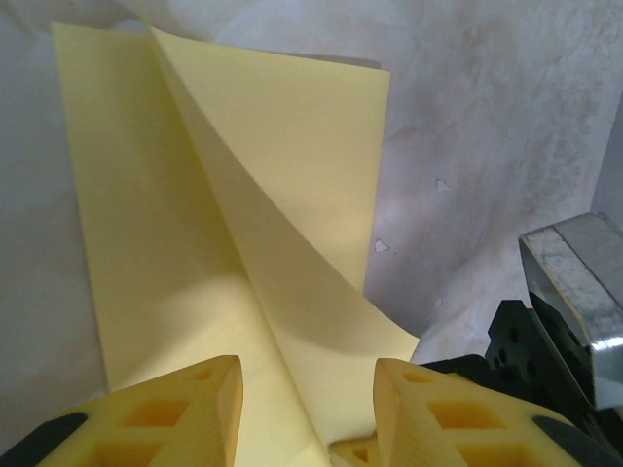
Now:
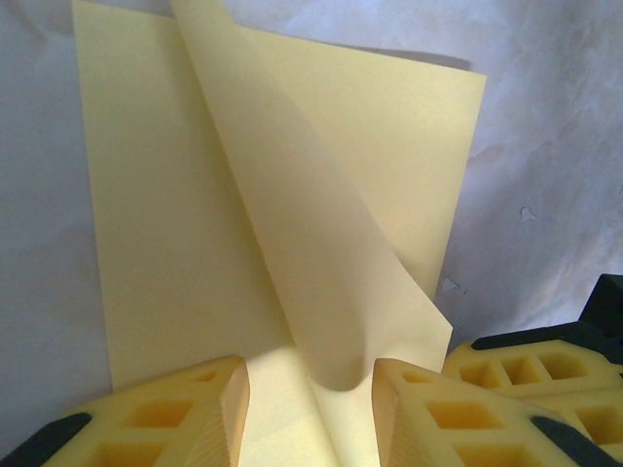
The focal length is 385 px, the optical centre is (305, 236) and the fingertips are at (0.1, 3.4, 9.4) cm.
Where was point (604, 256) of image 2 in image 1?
[512, 223]
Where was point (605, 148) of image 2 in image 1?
[502, 128]
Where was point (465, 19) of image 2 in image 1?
[372, 21]
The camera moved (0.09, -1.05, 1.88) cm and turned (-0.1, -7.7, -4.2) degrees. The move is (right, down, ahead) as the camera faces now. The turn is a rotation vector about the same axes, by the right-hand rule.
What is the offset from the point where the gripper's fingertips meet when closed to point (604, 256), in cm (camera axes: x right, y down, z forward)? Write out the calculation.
Same point in image 1: (512, 223)
Lens distortion: small, but the shift is too small to rely on once the turn is undone
Depth by eye ≈ 24.2 cm
Right of the camera ≈ 19.1 cm
Down from the camera ≈ 1.3 cm
Offset = (right, down, depth) − fingertips = (19.1, 1.3, 24.2) − (0.1, 3.4, 9.4) = (19.0, -2.1, 14.8) cm
Would closing now pinch that exact spot? no
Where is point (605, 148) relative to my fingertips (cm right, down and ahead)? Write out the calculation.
Same point in image 1: (502, 128)
Lens distortion: small, but the shift is too small to rely on once the turn is undone
Depth by eye ≈ 18.8 cm
Right of the camera ≈ 14.9 cm
Down from the camera ≈ -4.4 cm
Offset = (right, down, depth) − fingertips = (14.9, -4.4, 18.8) − (0.1, 3.4, 9.4) = (14.8, -7.8, 9.4) cm
Would closing now pinch that exact spot? no
